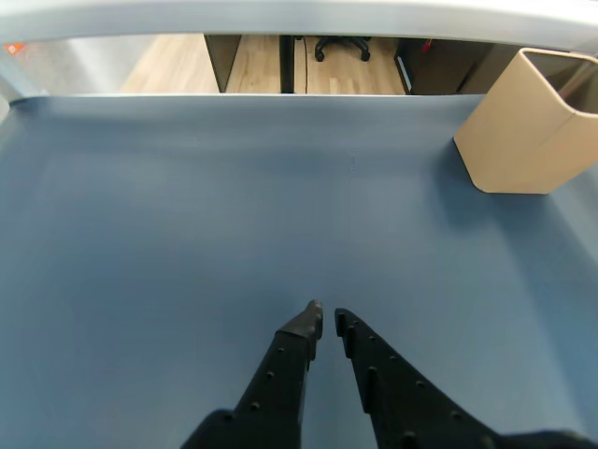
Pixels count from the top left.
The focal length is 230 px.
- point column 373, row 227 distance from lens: 22.8 cm.
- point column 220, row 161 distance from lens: 25.8 cm.
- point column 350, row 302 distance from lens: 19.7 cm.
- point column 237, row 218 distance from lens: 23.0 cm.
